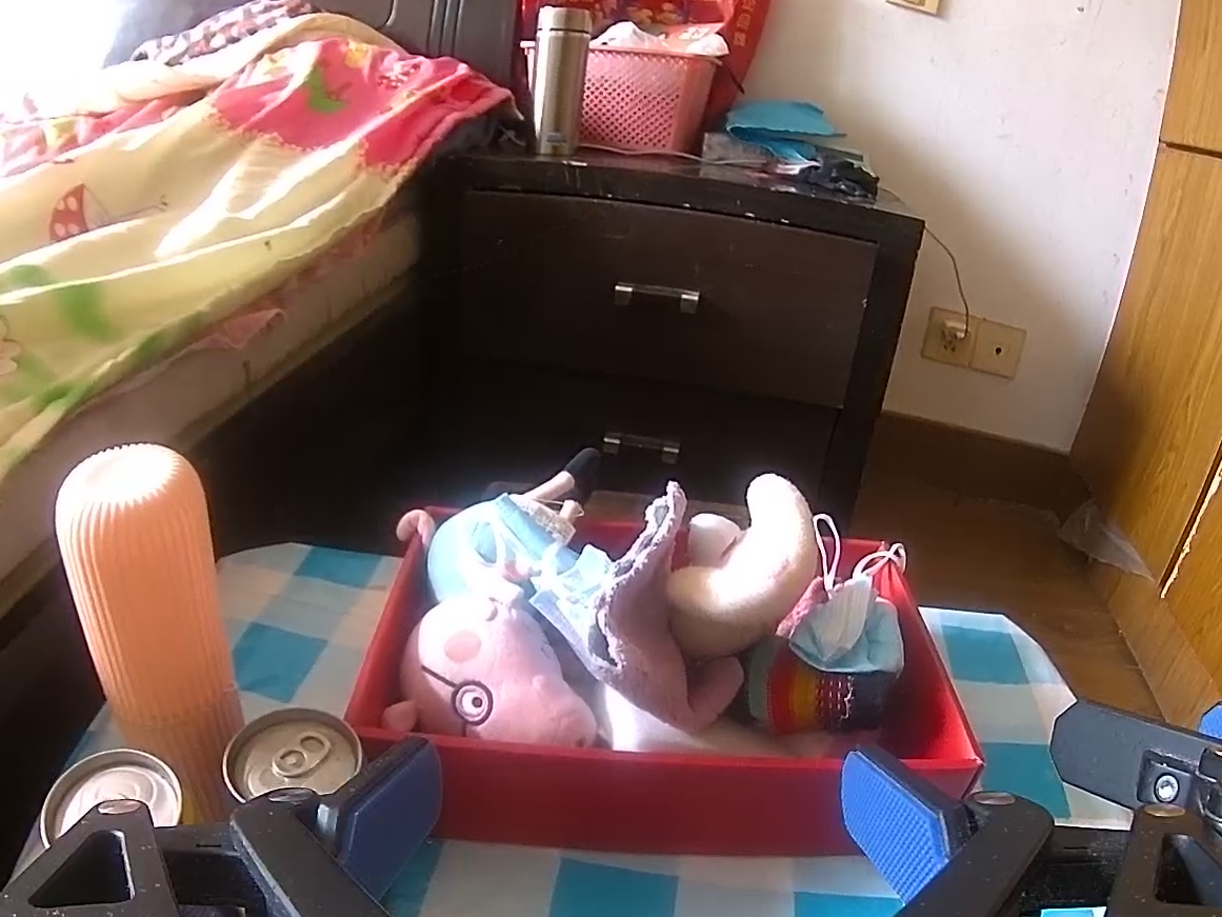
Input: To bring the ribbed orange bottle to the mauve knitted cloth @ <649, 623>, should the robot move it toward the left or the right side of the image?
Output: right
Input: Left or right: which way does the pink pig plush @ <492, 676> travel to reach the ribbed orange bottle in this shot?
Output: left
Input: Answer right or left: where is the red box @ <649, 797> relative to the ribbed orange bottle in the photo?
Output: right
Input: quick one: does the pink pig plush @ <492, 676> move right or left to get to the cream plush @ <744, 576>?
Output: right
Input: Left or right: in which direction does the blue face mask need to move to be horizontally centred, with the camera kept still?
Output: left
